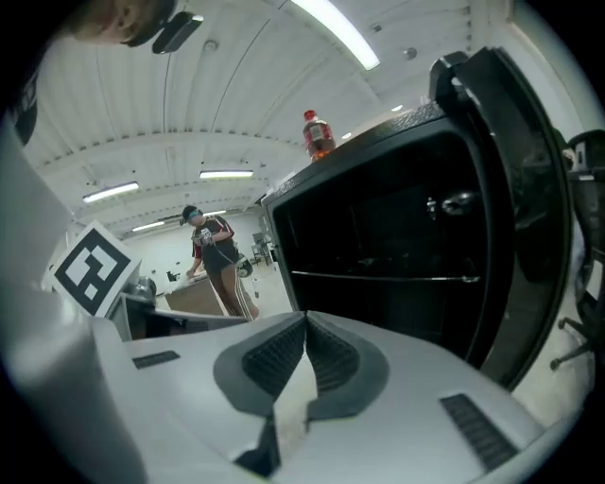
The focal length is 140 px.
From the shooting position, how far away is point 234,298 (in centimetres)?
148.8

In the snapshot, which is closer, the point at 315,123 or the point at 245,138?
the point at 315,123

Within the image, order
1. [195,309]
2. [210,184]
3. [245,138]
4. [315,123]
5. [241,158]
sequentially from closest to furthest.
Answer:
[315,123], [195,309], [245,138], [241,158], [210,184]

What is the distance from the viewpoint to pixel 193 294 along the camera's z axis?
3.549 feet

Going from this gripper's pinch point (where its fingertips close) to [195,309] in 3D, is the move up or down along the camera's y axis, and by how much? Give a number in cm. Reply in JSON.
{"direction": "down", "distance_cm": 57.6}

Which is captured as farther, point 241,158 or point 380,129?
point 241,158

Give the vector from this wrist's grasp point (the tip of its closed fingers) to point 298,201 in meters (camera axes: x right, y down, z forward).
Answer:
(-0.005, -0.131, 0.165)

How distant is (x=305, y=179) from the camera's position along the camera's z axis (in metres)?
0.208

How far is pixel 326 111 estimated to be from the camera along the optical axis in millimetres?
1957

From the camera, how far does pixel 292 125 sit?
85.57 inches

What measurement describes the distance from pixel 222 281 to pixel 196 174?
278.9cm

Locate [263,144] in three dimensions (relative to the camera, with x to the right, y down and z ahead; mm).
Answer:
(-784, -1860, 2358)

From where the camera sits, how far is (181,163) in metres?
2.042

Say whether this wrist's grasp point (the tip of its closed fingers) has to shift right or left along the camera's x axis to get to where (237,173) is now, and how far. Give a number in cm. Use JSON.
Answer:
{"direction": "left", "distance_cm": 143.1}

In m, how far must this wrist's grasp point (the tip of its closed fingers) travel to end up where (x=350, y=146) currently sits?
0.177

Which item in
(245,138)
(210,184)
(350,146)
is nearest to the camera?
(350,146)

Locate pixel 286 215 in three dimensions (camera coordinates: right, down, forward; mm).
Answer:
(-40, -61, 318)

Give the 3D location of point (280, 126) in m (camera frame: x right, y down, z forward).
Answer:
(-0.430, -2.055, 2.117)

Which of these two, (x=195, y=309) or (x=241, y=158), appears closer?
(x=195, y=309)

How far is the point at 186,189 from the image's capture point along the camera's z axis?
289.9 cm

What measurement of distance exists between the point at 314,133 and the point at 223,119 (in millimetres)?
2389

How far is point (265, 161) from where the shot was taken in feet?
10.481

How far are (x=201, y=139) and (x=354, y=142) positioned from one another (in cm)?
266.7

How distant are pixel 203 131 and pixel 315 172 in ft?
8.711

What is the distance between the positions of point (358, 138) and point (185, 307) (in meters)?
1.613

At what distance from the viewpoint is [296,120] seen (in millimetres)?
2067

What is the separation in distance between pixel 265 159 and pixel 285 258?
3570mm
